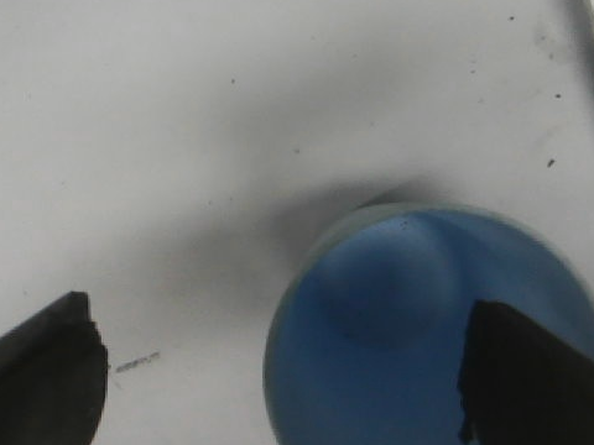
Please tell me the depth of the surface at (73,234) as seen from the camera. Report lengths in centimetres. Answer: 21.1
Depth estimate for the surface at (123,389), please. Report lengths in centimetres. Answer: 21.7
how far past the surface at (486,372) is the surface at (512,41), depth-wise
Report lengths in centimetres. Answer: 9.6
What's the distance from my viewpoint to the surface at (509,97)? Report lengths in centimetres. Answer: 20.6
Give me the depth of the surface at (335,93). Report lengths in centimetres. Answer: 20.6
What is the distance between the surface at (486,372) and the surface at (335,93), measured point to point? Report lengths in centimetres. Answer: 12.2
